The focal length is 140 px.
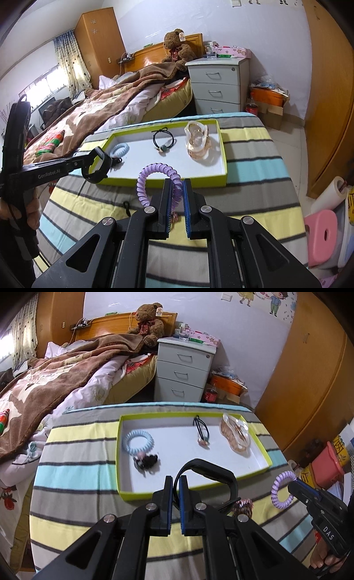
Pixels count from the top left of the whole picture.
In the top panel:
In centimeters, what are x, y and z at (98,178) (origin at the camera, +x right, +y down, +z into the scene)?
(-10.2, 4.0, 15.7)

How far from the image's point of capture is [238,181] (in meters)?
0.20

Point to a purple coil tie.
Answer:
[153,169]

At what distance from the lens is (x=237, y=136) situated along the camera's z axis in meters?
0.28

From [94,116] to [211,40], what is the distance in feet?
4.06

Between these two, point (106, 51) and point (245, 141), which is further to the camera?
point (106, 51)

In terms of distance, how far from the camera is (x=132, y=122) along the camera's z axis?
2.281 feet

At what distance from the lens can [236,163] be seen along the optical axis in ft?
0.75

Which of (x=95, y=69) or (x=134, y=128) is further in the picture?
(x=95, y=69)

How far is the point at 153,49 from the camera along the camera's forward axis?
1.38 meters

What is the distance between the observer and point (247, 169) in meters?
0.21

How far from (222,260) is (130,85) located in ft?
4.03

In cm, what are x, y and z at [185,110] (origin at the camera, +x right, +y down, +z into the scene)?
(8.8, -34.5, 119.1)

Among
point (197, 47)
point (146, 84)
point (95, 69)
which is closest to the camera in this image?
point (146, 84)

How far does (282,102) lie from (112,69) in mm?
2292

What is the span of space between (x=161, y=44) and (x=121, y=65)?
2.989 ft

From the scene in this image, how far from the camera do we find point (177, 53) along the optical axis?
0.97 meters

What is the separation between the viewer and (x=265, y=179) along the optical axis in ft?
0.61
